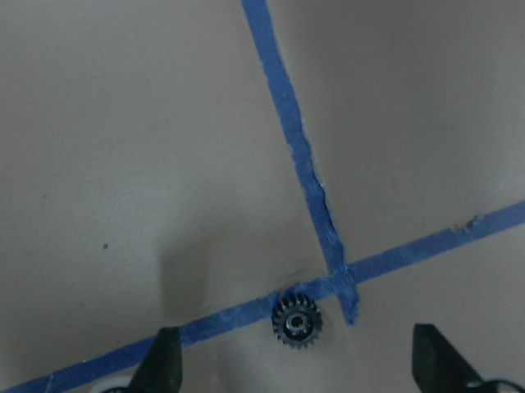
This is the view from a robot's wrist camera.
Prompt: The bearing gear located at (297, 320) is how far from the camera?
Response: I'd estimate 17.0 cm.

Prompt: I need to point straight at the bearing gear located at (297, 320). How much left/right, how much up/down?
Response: 0.2 cm to the right and 0.2 cm up in the gripper frame.

